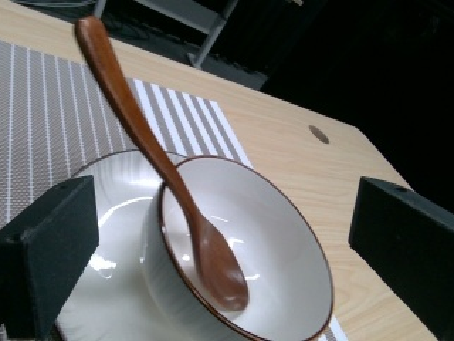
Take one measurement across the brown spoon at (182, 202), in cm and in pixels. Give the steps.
Actual span ≈ 16.4 cm
Opposite edges: (86, 17), (239, 310)
Span in pixels = √((239 - 86)² + (310 - 17)²) = 331 px
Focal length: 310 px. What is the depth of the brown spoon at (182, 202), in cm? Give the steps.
Depth = focal length · actual span / span in pixels = 310 · 16.4 / 331 = 15.4 cm
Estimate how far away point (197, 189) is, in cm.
20.0
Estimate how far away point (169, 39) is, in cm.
235.7
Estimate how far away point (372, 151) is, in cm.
69.5
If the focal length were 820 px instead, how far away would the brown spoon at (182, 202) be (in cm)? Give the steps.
Depth = focal length · actual span / span in pixels = 820 · 16.4 / 331 = 40.6 cm
